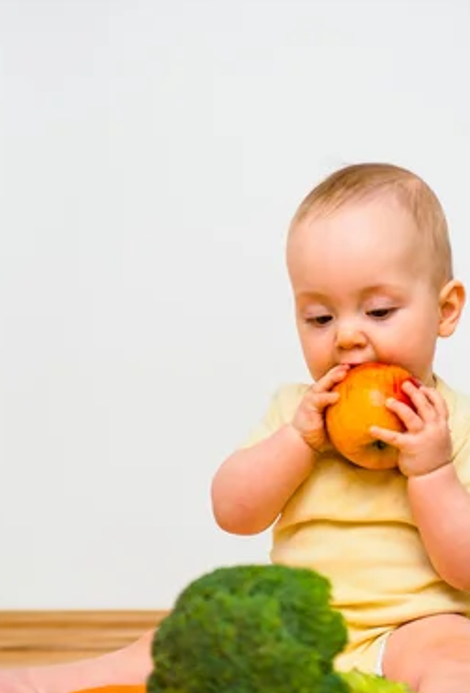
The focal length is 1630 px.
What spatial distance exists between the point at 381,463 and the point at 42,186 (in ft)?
3.39

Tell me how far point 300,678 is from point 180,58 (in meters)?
1.45

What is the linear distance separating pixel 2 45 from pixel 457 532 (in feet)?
4.18

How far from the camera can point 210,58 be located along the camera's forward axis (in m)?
2.40

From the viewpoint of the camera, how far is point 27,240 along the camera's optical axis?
2.37 meters

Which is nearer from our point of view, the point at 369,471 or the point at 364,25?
the point at 369,471

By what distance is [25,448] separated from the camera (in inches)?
92.4

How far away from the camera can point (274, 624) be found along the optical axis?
1117 mm

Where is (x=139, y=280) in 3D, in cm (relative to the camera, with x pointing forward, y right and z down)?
(235, -14, -10)

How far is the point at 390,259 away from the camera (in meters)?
1.49

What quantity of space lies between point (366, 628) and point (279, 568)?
36 cm

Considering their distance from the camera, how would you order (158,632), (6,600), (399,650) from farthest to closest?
(6,600) > (399,650) > (158,632)

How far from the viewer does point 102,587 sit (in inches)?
91.4

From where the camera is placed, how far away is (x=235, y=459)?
154 cm

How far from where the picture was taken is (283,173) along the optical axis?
7.75 ft

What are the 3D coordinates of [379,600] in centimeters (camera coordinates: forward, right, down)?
(151, 13, 24)

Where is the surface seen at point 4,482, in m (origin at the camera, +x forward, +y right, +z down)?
(2.35, -0.33, 0.20)

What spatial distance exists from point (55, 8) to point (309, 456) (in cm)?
114

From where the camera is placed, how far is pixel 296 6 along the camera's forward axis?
2403 millimetres

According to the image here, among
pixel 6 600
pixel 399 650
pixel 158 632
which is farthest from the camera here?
pixel 6 600

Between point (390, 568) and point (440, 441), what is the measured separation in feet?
0.50

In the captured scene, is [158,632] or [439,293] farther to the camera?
[439,293]
